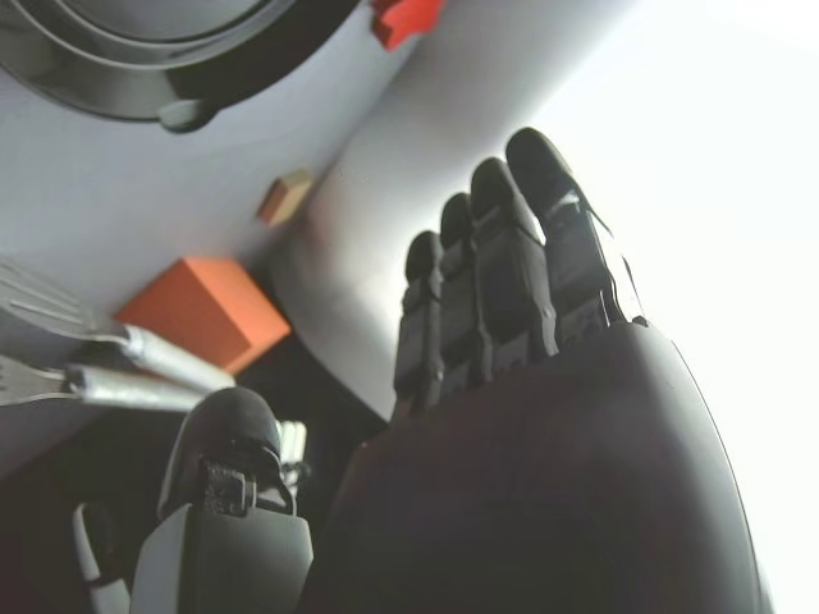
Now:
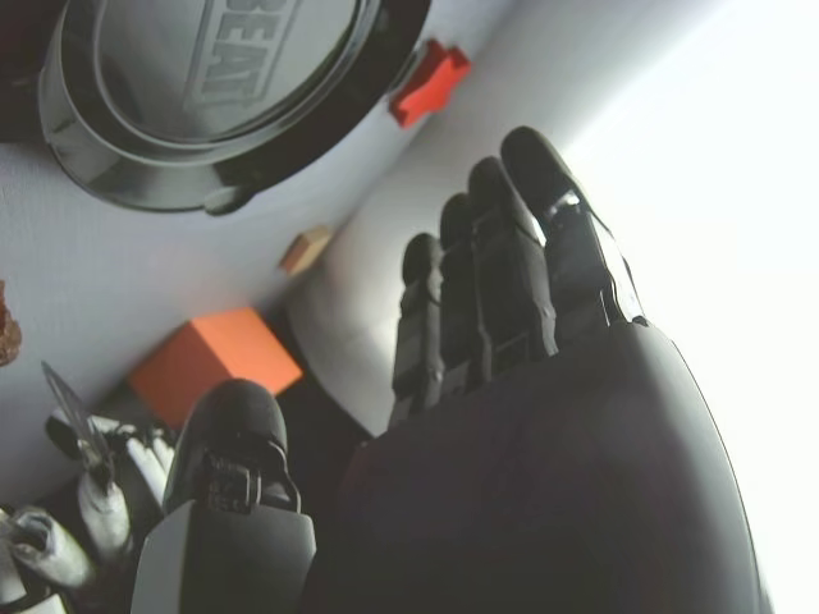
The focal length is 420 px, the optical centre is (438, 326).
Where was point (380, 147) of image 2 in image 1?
[363, 78]
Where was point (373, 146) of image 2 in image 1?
[354, 75]
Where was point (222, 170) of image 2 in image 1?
[174, 78]
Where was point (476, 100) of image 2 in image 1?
[468, 26]
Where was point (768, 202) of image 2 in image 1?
[777, 142]
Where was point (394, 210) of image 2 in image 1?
[380, 155]
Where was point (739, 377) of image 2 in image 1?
[736, 332]
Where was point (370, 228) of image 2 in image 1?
[354, 175]
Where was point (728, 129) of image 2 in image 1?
[739, 60]
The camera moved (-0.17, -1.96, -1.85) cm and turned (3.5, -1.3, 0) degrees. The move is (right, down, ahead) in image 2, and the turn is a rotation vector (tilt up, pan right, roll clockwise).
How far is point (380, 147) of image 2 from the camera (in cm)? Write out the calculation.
Match in image 1: (363, 78)
Lens distortion: small
With the camera's turn undone = (363, 78) rotated by (-3.5, 1.3, 0) degrees = (375, 112)
Shift in y = 112 - 147 = -35 px
Pixels from centre = 112 - 326 = -214 px
Depth = (focal length * move down - pixels from centre * move ahead) / shift = (420 * (-1.96) - (-214) * (-1.85)) / (-35) = (-823.2 - 395.9) / (-35) = -1219.1 / (-35) = 34.8 cm
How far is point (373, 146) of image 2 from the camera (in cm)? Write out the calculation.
Match in image 1: (354, 75)
Lens distortion: small
With the camera's turn undone = (354, 75) rotated by (-3.5, 1.3, 0) degrees = (366, 110)
Shift in y = 110 - 146 = -36 px
Pixels from centre = 110 - 326 = -216 px
Depth = (focal length * move down - pixels from centre * move ahead) / shift = (420 * (-1.96) - (-216) * (-1.85)) / (-36) = (-823.2 - 399.6) / (-36) = -1222.8 / (-36) = 34.0 cm
